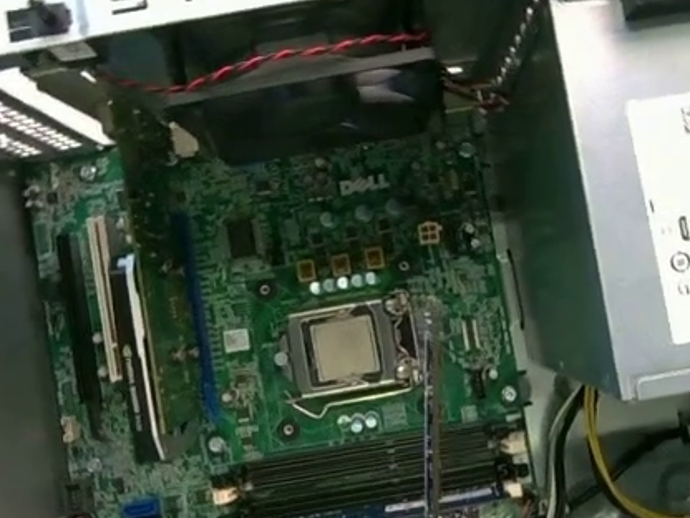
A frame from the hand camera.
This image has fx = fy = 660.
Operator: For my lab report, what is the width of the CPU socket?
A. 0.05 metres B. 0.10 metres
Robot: A
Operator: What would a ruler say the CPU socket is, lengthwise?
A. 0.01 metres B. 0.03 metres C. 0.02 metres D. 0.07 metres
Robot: D
